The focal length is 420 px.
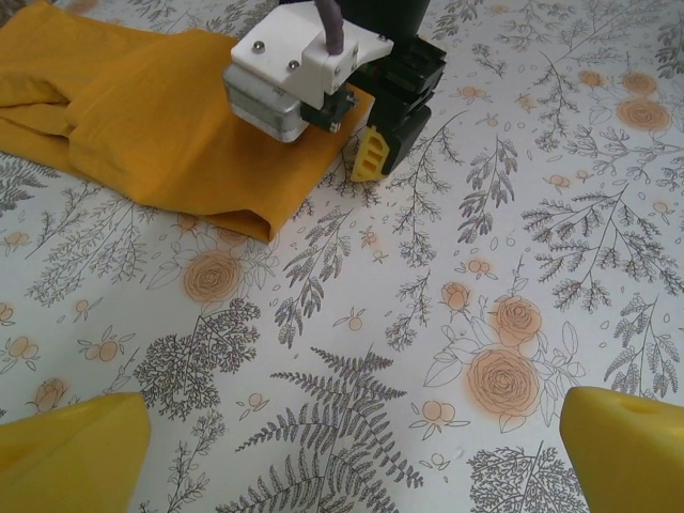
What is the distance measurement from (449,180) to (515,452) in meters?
0.187

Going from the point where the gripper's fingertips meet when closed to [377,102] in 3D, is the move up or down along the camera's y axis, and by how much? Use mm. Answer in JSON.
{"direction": "up", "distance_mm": 124}

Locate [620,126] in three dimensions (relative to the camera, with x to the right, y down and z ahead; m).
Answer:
(0.219, -0.104, 0.328)

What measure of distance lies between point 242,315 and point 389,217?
12.2 centimetres

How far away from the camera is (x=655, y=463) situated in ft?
0.219

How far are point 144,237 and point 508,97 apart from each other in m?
0.316

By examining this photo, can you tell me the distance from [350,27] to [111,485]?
221mm

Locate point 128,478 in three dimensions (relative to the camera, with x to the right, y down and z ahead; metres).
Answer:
(-0.047, 0.047, 0.088)

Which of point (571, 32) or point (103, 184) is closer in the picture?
point (103, 184)

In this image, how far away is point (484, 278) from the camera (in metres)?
0.267

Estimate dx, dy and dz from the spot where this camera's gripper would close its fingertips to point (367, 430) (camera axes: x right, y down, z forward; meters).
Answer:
(0.010, 0.059, 0.131)

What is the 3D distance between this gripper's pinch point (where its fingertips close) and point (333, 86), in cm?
14.6

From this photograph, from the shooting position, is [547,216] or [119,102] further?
[119,102]

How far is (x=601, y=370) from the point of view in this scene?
232 millimetres

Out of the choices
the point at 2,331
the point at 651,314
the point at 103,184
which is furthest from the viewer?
the point at 103,184

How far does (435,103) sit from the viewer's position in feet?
1.172

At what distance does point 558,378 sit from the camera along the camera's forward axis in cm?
23.1

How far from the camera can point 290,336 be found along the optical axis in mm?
256

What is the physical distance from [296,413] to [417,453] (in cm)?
6.8

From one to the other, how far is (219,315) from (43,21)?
1.322 feet

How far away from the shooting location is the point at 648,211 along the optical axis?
0.935ft

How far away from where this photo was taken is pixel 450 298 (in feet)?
0.857

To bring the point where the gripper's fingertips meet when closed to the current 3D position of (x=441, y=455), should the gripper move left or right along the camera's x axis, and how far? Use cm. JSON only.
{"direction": "right", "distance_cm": 4.8}

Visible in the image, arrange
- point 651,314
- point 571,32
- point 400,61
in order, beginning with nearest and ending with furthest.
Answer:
1. point 400,61
2. point 651,314
3. point 571,32

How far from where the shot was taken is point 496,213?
0.961 feet

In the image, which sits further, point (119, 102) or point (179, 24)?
point (179, 24)

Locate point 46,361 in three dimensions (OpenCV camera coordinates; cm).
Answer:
(-18.7, 6.5, 25.8)
